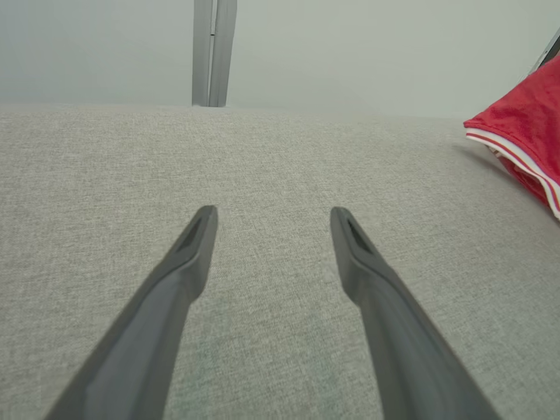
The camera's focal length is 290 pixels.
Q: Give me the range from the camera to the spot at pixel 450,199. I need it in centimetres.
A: Estimated at 26.6 centimetres.
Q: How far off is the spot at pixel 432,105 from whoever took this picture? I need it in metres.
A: Depth: 0.855 metres.
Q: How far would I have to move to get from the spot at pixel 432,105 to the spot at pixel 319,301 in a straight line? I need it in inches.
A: 35.5 inches or so.
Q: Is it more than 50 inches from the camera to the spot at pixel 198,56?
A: no
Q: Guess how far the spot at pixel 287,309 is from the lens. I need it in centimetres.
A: I'd estimate 14.7 centimetres.
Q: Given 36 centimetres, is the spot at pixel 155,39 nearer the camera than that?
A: no
